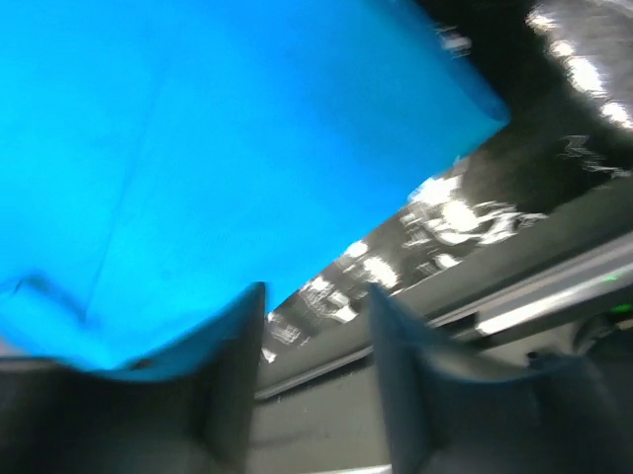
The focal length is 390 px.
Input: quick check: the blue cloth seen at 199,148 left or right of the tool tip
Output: left
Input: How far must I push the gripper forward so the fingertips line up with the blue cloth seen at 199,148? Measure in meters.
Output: 0.096 meters
